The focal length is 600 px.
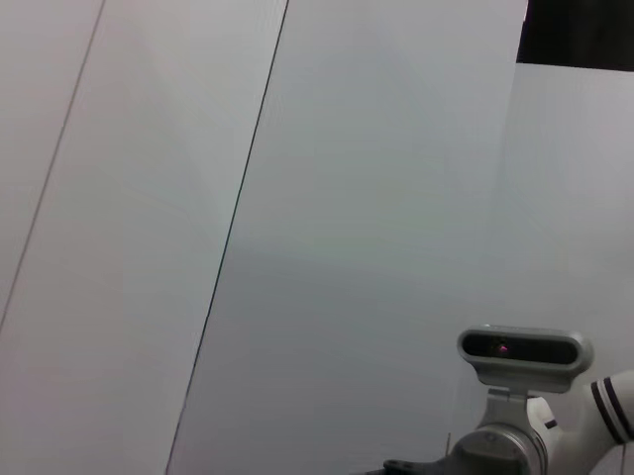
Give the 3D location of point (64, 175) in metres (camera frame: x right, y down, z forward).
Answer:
(-0.265, -0.070, 0.657)

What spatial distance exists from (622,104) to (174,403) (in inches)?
47.35

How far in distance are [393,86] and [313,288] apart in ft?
1.174

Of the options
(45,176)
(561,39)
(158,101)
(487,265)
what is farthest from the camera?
(561,39)

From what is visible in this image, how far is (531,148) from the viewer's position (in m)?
1.393

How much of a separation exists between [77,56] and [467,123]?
22.91 inches

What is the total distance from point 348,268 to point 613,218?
0.664m

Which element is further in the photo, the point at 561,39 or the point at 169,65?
the point at 561,39

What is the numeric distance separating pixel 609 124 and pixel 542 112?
0.489 ft

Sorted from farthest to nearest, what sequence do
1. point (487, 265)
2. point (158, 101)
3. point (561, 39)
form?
point (561, 39) > point (487, 265) > point (158, 101)

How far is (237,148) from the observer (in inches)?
38.91

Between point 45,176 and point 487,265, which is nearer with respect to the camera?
point 45,176

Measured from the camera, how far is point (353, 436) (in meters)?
0.881

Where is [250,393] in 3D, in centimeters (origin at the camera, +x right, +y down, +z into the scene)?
(-9.2, 23.4, 92.0)

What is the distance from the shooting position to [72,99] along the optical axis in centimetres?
65.0

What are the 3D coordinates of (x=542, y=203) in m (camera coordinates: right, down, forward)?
(0.502, -0.080, 1.318)

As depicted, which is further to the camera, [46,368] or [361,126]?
[361,126]

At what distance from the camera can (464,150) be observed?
946 mm

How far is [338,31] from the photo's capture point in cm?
103.8

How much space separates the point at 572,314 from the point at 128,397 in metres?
0.855

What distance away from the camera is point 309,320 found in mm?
930

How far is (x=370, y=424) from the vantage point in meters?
0.880

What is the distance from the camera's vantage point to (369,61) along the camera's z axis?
3.323 ft
